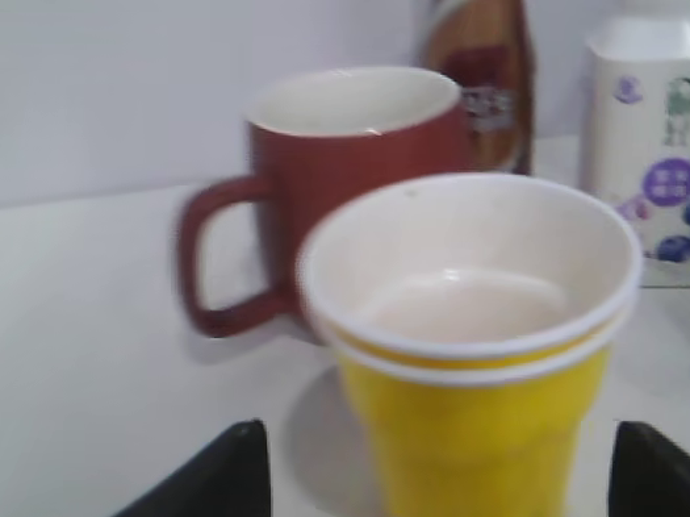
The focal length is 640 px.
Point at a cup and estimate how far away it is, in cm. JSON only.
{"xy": [337, 134], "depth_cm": 19.9}
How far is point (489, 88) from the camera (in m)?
0.296
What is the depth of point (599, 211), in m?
0.146
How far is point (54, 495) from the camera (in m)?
0.195
